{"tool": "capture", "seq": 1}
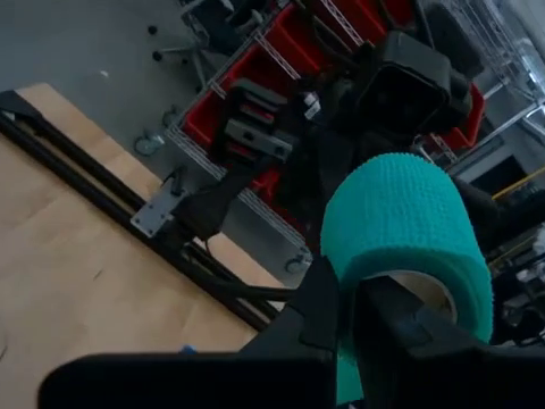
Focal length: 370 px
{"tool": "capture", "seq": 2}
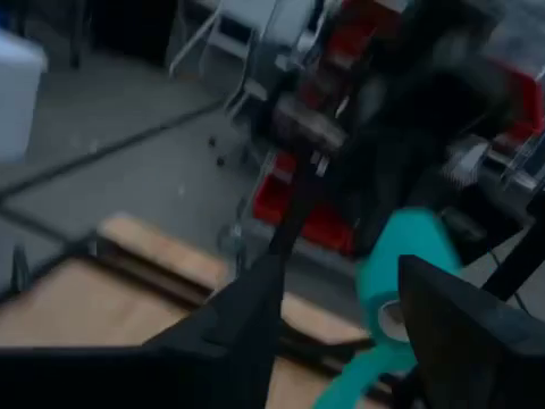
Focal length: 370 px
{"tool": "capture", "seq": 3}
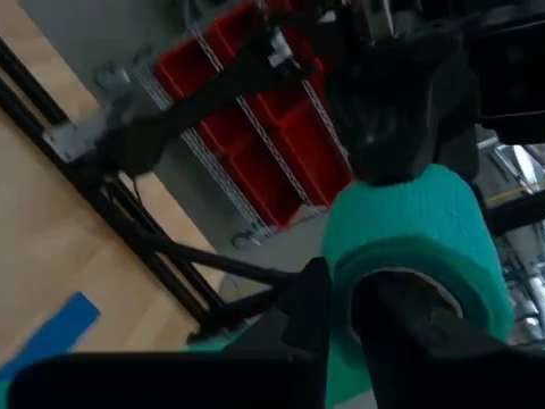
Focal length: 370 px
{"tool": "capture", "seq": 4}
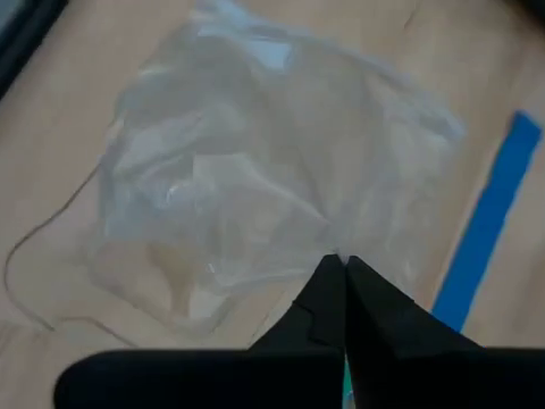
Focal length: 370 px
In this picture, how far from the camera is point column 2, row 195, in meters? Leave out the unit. 0.33
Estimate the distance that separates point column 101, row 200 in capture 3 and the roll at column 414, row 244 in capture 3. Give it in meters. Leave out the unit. 0.65
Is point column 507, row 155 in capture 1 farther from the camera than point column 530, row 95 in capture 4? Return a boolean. true
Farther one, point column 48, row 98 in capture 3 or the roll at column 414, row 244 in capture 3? point column 48, row 98 in capture 3
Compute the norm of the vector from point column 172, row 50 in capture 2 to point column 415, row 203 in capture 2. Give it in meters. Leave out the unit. 4.84
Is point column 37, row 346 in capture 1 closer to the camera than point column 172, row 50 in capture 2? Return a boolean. true
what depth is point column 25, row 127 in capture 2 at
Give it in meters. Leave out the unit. 2.18
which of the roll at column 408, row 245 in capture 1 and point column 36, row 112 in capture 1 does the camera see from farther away point column 36, row 112 in capture 1
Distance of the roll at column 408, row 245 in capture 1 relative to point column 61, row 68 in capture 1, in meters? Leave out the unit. 2.35
